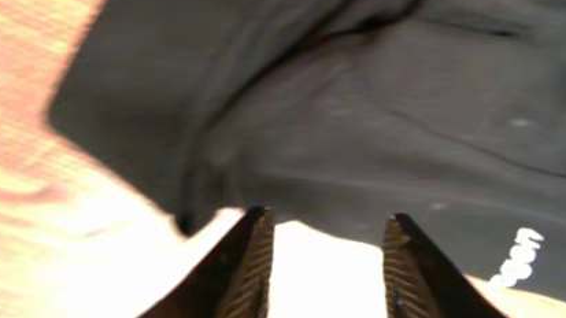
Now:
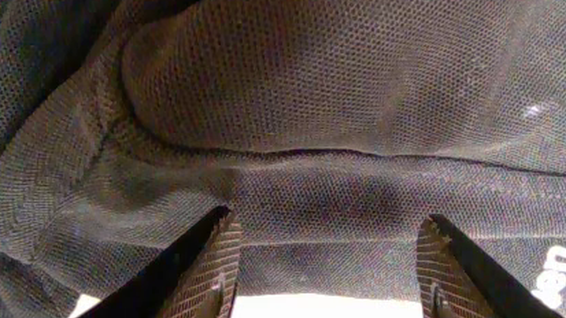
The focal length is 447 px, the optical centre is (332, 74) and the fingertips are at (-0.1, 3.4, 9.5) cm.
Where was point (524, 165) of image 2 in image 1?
[512, 157]
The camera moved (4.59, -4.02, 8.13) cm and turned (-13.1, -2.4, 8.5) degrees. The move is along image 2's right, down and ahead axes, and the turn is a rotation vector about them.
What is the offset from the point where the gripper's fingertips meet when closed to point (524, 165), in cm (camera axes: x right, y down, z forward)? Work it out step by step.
Match in image 1: (512, 157)
Lens distortion: small
Corrected for the turn = (512, 157) rotated by (13.1, 2.4, -8.5) degrees = (535, 26)
Disparity in y = 26 - 165 = -139 px
Pixels from centre = 26 - 74 = -48 px
Depth = (focal length * move down - pixels from centre * move ahead) / disparity = (447 * (-4.02) - (-48) * 8.13) / (-139) = (-1796.94 - (-390.24)) / (-139) = -1406.7 / (-139) = 10.1 cm
Right of the camera = (x - centre x) * depth / focal length = (524 - 332) * 10.1 / 447 = 4.3 cm
Down from the camera = (y - centre y) * depth / focal length = (165 - 74) * 10.1 / 447 = 2.1 cm
From the fingertips = (right, down, depth) - fingertips = (4.3, 2.1, 10.1) - (-0.1, 3.4, 9.5) = (4.4, -1.3, 0.6) cm
Between the fingers? maybe
